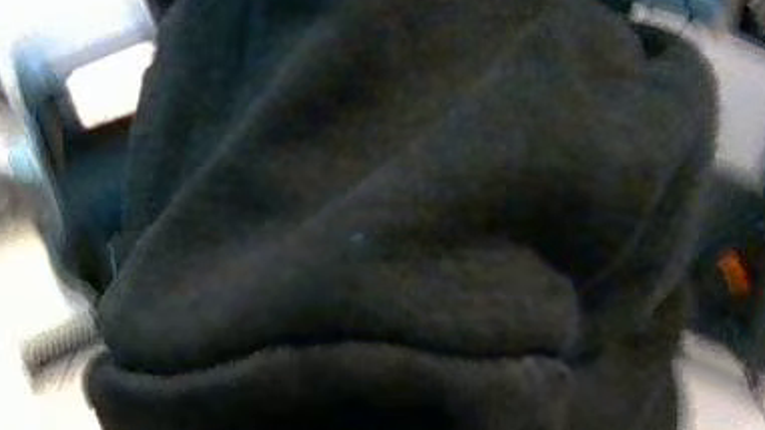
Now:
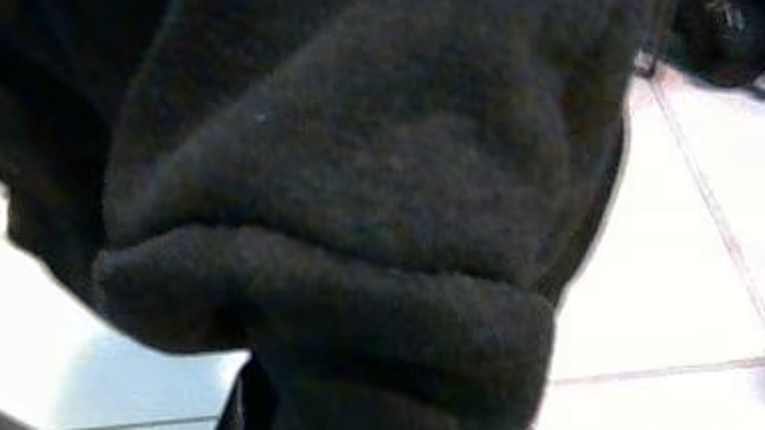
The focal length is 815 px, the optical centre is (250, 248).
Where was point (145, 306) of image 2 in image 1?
on the gripper
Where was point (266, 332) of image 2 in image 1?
on the gripper
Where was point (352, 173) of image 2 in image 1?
moved
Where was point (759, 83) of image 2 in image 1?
out of view
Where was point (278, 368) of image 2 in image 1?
on the gripper
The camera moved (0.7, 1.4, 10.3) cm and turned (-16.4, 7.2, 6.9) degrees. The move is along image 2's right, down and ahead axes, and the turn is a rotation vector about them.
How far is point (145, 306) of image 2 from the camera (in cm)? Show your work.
Same point in image 1: it moves with the camera, so can't triangulate
Depth by eye ≈ 7.2 cm
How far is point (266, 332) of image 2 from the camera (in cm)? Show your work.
Same point in image 1: it moves with the camera, so can't triangulate
Depth by eye ≈ 6.7 cm
